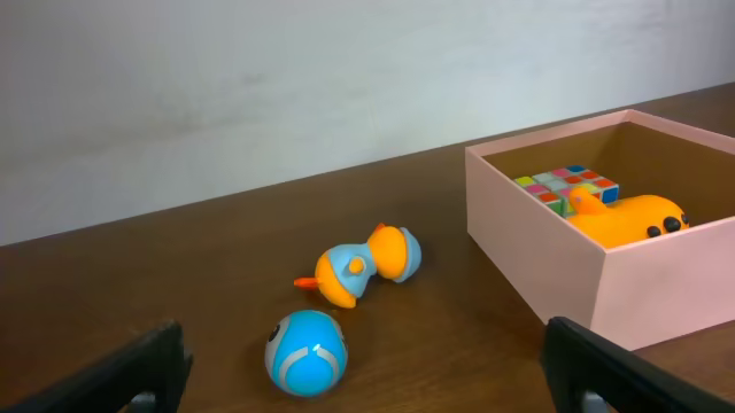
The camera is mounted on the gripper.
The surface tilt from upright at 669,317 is 1°.
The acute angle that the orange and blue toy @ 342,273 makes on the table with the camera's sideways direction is 18°.
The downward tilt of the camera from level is 30°.
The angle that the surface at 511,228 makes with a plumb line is 0°.
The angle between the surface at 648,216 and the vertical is 70°.
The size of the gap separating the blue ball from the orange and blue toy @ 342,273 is 2.1 inches.
